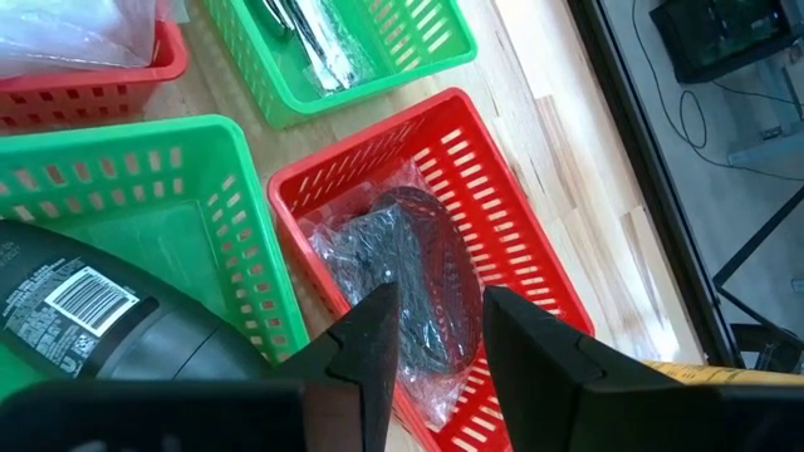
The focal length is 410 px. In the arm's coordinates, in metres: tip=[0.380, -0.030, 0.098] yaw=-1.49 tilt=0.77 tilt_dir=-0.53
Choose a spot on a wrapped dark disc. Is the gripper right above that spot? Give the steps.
Wrapped dark disc: pixel (402, 263)
Where the gripper would land: (316, 312)
Offset right in the picture: about 0.026 m
Offset up in the picture: about 0.022 m
Picture right, in the arm's axes = (cos(yaw), sin(yaw)) = (cos(-1.49), sin(-1.49)) = (0.081, -0.997)
Picture up, in the arm's axes = (-sin(yaw), cos(yaw)) = (0.997, 0.081)
Move = offset right * picture right + offset up * picture up = 0.026 * (0.081, -0.997) + 0.022 * (0.997, 0.081) = (0.024, -0.024) m
Target = tip + move = (0.380, -0.030) + (0.024, -0.024) = (0.404, -0.054) m
Distance to move = sqrt(0.024^2 + (-0.024)^2) = 0.034 m
Lined up (within 0.02 m)? 0.034 >= 0.02, so no
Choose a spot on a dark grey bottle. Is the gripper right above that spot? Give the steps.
Dark grey bottle: pixel (76, 313)
Where the gripper would land: (316, 312)
Offset right in the picture: about -0.090 m
Offset up in the picture: about -0.003 m
Picture right, in the arm's axes = (cos(yaw), sin(yaw)) = (cos(-1.49), sin(-1.49)) = (0.081, -0.997)
Picture up, in the arm's axes = (-sin(yaw), cos(yaw)) = (0.997, 0.081)
Move = offset right * picture right + offset up * picture up = -0.090 * (0.081, -0.997) + (-0.003) * (0.997, 0.081) = (-0.010, 0.089) m
Target = tip + move = (0.380, -0.030) + (-0.010, 0.089) = (0.370, 0.059) m
Distance to move = sqrt((-0.010)^2 + 0.089^2) = 0.090 m
Lined up (within 0.02 m)? 0.090 >= 0.02, so no
